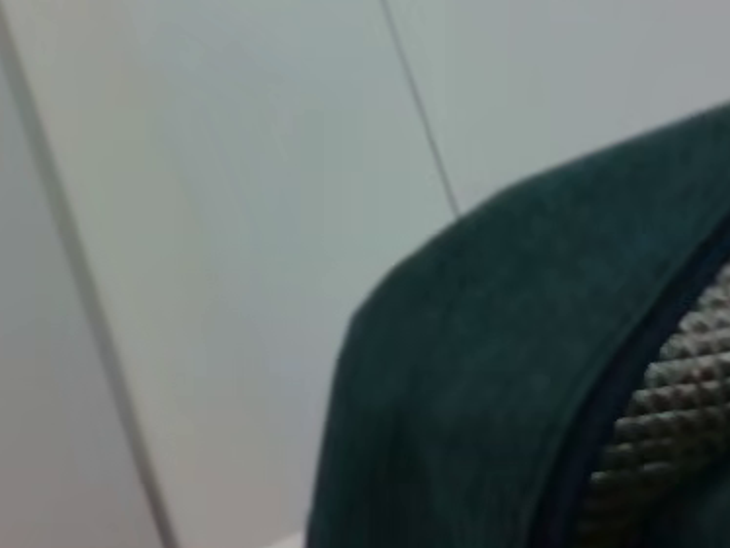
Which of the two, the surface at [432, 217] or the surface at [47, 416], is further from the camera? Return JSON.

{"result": "surface at [47, 416]"}

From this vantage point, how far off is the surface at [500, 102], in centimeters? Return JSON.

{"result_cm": 65}

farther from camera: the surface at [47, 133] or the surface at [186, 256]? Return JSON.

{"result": "surface at [47, 133]"}

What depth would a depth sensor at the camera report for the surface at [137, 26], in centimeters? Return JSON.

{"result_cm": 100}

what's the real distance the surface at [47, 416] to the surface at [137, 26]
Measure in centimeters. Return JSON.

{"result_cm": 50}

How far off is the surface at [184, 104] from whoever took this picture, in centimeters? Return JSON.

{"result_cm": 97}

